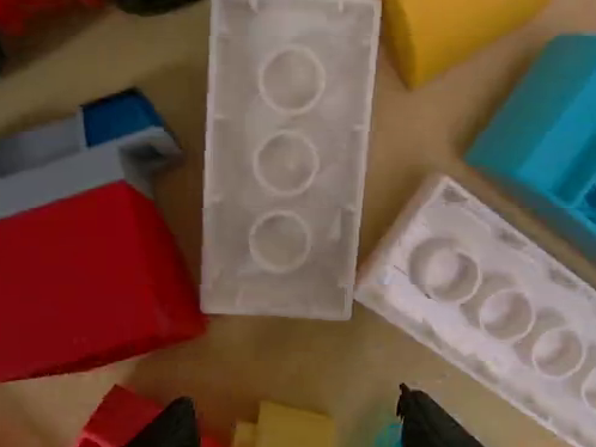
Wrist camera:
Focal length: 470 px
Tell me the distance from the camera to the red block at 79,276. Roughly 8.2 centimeters from the viewpoint.
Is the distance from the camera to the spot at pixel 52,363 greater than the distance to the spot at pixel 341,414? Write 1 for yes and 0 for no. 0
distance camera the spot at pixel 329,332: The camera is 11.3 centimeters from the spot at pixel 329,332.
